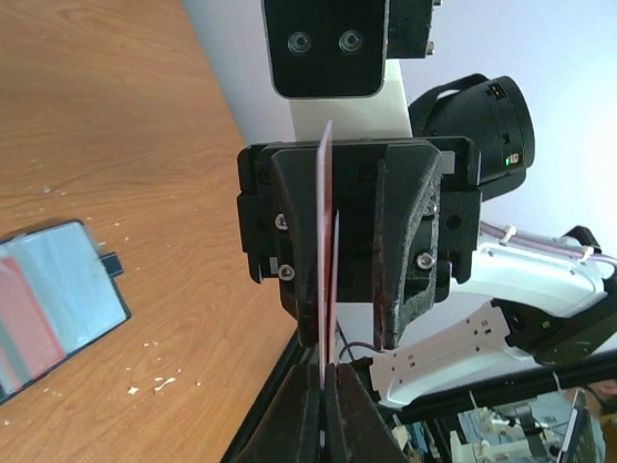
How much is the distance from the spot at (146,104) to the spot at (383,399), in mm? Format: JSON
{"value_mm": 498}
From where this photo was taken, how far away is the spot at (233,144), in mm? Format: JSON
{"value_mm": 786}
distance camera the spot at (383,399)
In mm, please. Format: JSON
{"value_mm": 565}
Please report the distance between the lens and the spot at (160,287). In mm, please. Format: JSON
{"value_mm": 471}
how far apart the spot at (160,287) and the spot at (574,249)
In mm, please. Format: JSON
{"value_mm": 413}
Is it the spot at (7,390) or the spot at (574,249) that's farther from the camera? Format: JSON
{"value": "spot at (574,249)"}
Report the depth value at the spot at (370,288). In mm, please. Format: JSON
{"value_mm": 184}
